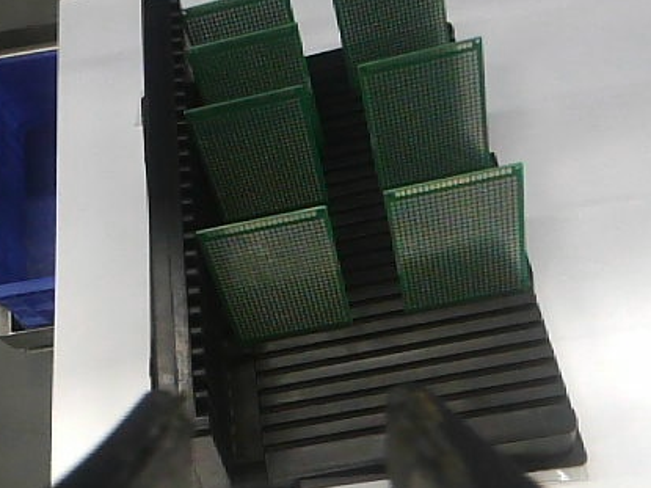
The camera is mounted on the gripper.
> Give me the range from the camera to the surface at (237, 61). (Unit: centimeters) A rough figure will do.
Looks like 40 cm.
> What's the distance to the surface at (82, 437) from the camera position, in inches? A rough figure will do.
The camera is 15 in from the surface at (82, 437).
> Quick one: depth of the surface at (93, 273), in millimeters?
Roughly 431 mm from the viewpoint.
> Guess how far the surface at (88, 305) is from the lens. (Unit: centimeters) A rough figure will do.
The depth is 42 cm.
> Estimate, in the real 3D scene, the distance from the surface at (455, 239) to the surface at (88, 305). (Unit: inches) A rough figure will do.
About 8 in, straight-line.
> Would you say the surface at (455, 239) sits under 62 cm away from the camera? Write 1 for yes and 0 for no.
1
